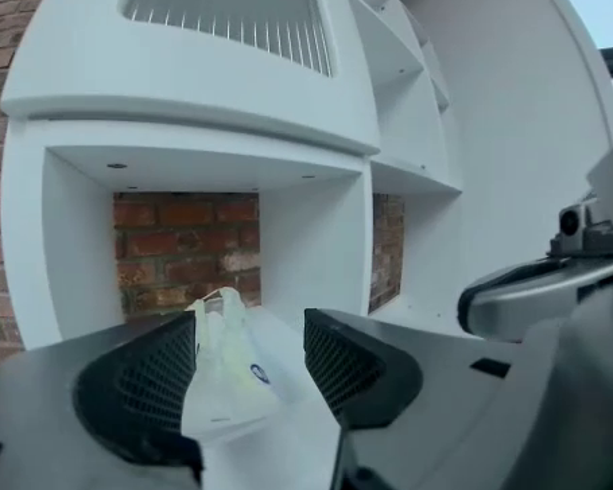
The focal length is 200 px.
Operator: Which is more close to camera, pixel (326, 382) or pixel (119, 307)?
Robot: Pixel (326, 382)
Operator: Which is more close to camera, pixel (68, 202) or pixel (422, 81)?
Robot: Pixel (68, 202)
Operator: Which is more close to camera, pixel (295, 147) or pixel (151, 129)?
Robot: Pixel (151, 129)
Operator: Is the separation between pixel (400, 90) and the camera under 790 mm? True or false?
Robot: True
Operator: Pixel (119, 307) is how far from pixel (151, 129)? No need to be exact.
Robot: 292 mm
